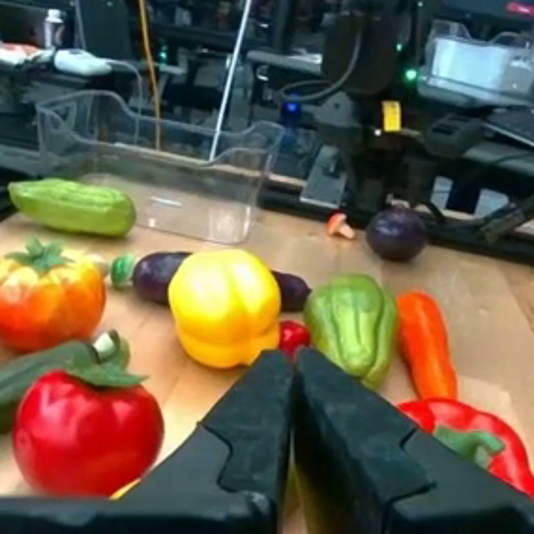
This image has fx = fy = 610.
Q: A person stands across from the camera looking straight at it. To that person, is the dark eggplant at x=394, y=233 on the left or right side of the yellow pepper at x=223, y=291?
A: left
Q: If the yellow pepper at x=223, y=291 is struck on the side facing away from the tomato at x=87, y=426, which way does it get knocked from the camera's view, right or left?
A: left
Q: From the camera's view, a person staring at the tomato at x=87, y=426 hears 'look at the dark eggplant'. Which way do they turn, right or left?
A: right
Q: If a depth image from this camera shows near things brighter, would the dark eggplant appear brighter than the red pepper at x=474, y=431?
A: no
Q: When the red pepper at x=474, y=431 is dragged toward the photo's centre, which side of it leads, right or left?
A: left
